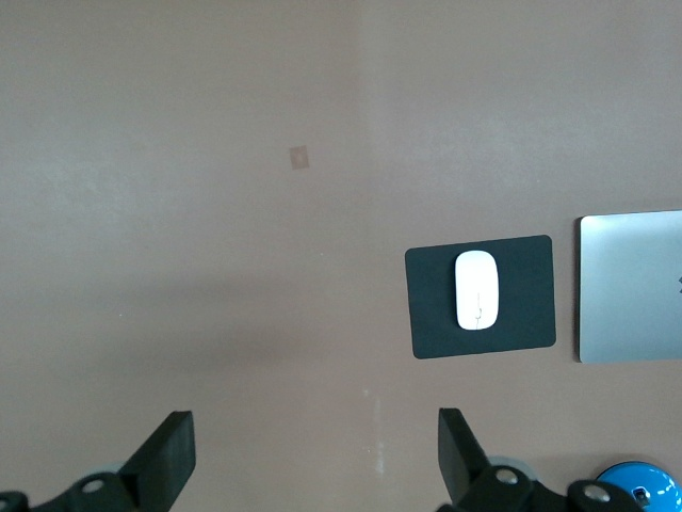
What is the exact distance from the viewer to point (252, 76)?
0.555m

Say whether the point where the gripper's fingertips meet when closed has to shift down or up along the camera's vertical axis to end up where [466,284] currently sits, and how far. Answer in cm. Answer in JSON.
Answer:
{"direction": "up", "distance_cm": 3.0}

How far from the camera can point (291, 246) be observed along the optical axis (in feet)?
1.915

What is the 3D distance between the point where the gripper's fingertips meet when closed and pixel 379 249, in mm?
430

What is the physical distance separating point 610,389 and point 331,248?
1.502 feet

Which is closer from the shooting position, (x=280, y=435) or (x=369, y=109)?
(x=369, y=109)

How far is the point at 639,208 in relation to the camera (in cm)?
56.9

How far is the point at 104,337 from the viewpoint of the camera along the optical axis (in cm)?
60.5

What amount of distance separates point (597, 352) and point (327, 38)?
57.9 cm

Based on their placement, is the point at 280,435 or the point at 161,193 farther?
the point at 280,435

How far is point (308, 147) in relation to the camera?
22.29 inches

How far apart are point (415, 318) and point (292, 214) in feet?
0.748

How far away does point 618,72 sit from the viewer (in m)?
0.547

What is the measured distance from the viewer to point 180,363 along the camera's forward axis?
1.994ft

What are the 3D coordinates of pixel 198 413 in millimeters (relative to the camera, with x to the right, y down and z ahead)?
(-218, 229, 617)

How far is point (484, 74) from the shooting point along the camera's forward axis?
21.66 inches

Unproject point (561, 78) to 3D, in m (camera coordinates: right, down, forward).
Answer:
(0.291, -0.244, 0.549)

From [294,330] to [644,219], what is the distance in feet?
1.682

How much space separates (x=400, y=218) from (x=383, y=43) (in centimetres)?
23.4

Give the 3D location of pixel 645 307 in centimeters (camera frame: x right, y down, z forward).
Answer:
(42.7, 6.7, 58.1)

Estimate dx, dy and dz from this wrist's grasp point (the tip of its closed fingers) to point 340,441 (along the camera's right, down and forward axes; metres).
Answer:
(0.005, 0.209, 0.454)

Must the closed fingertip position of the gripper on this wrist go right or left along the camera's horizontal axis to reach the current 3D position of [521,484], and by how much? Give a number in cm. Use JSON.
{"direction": "right", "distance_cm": 5.4}

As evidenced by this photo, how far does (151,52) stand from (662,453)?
93.0 centimetres

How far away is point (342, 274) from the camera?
588 mm

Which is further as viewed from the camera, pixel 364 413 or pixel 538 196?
pixel 364 413
